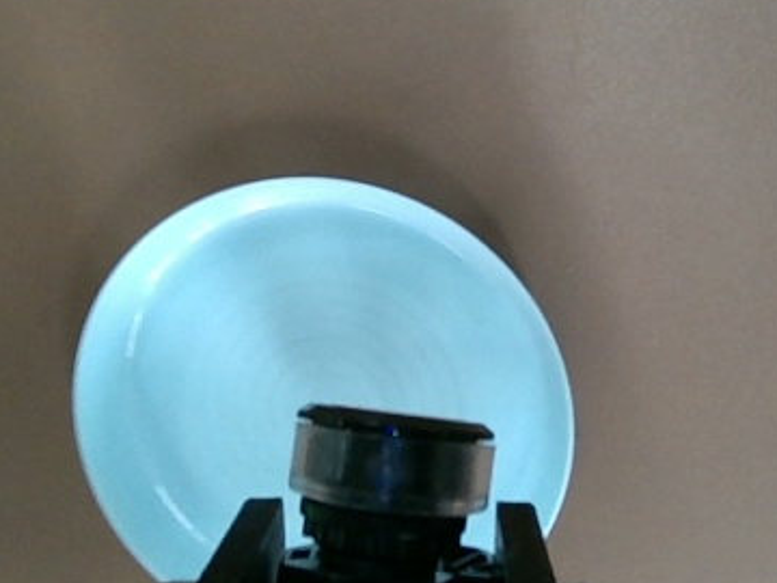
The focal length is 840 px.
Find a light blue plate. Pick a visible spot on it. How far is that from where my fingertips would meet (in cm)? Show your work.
Where the fingertips would meet: at (395, 551), depth ≈ 16.4 cm
Light blue plate: at (279, 296), depth ≈ 30.7 cm
Forward = object depth - fingertip depth = 30.7 - 16.4 = 14.3 cm
Right of the fingertips ≈ -5.2 cm
Down from the fingertips ≈ -4.2 cm
Total distance = sqrt(forward^2 + right^2 + down^2) = sqrt(14.3^2 + (-5.2)^2 + (-4.2)^2) = 15.8 cm
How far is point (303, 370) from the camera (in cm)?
31.4
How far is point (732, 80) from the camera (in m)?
0.283
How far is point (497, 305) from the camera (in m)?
0.299
